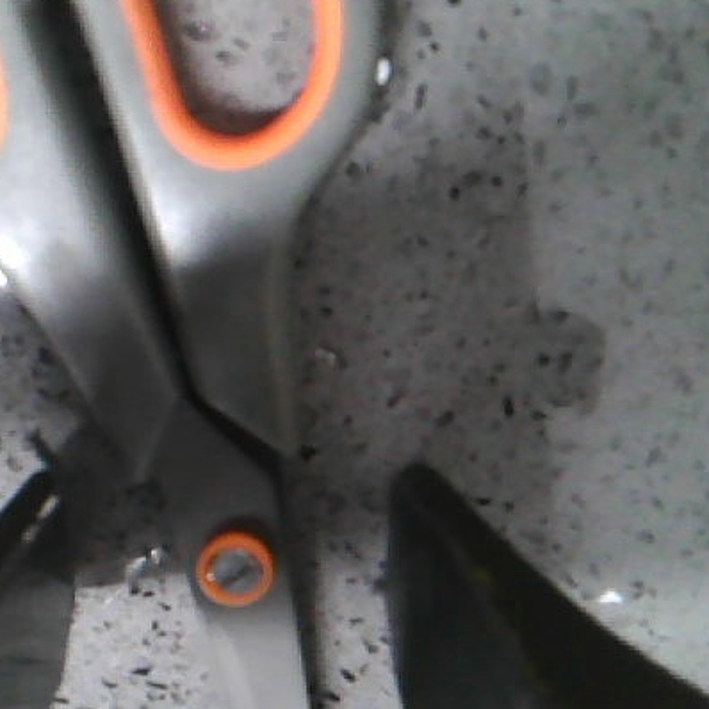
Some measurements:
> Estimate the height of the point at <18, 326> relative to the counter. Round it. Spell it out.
zero inches
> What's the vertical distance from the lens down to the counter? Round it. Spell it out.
four inches
